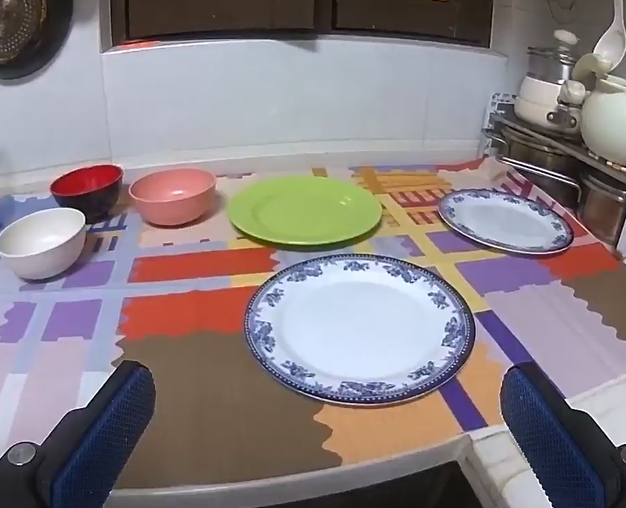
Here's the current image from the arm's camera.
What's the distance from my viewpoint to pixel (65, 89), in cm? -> 60
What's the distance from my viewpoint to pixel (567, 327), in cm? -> 40
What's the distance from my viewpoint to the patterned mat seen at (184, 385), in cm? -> 34
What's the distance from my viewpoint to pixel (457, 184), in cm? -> 75
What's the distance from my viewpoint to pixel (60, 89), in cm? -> 59
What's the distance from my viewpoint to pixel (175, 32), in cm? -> 63
